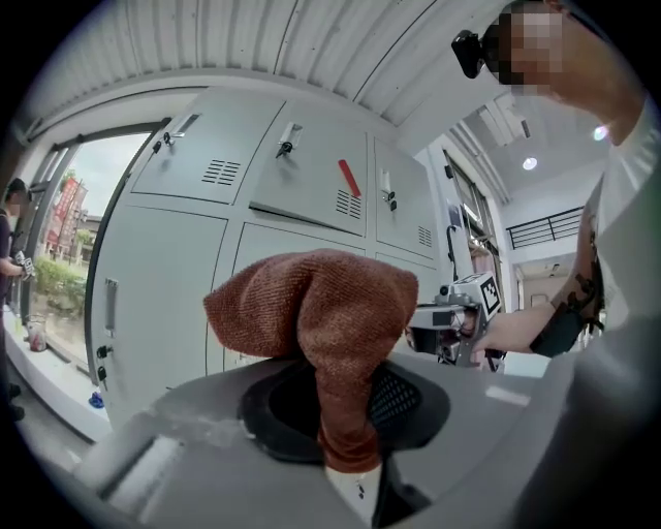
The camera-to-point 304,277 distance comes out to 6.6 cm.
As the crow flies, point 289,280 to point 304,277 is 0.6 cm.
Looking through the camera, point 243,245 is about 25.3 cm away.
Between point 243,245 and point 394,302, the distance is 27.2 cm.
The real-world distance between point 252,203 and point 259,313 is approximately 27.3 cm.
